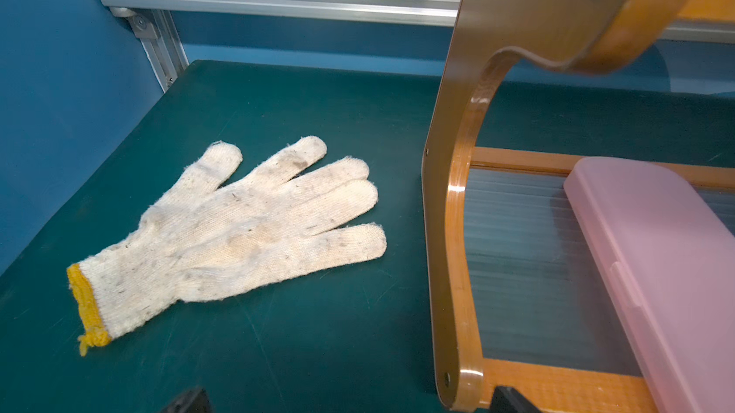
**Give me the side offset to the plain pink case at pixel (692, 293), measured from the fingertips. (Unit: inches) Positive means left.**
-6.5

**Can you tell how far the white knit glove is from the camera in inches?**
7.5

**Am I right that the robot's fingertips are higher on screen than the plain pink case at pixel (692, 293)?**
No

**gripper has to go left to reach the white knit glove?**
Yes

